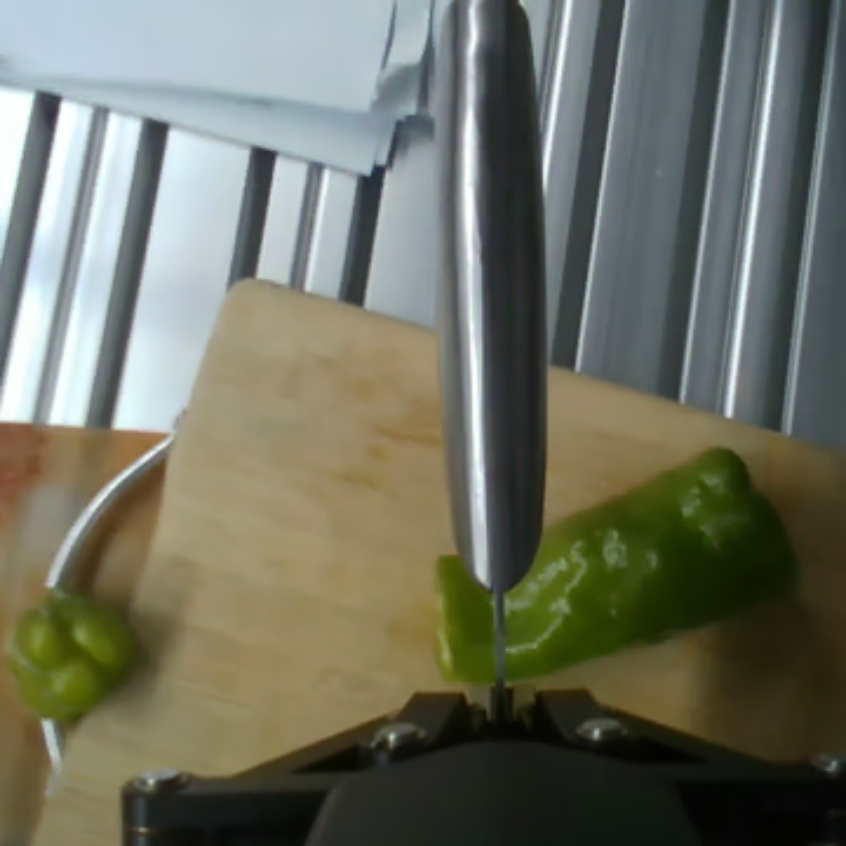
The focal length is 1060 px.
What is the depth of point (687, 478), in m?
0.34
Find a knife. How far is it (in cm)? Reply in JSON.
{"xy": [492, 304], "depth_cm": 14.7}
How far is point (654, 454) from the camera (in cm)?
36.4
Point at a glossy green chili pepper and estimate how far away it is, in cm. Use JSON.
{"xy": [74, 649], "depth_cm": 32.8}
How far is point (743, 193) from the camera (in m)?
0.40
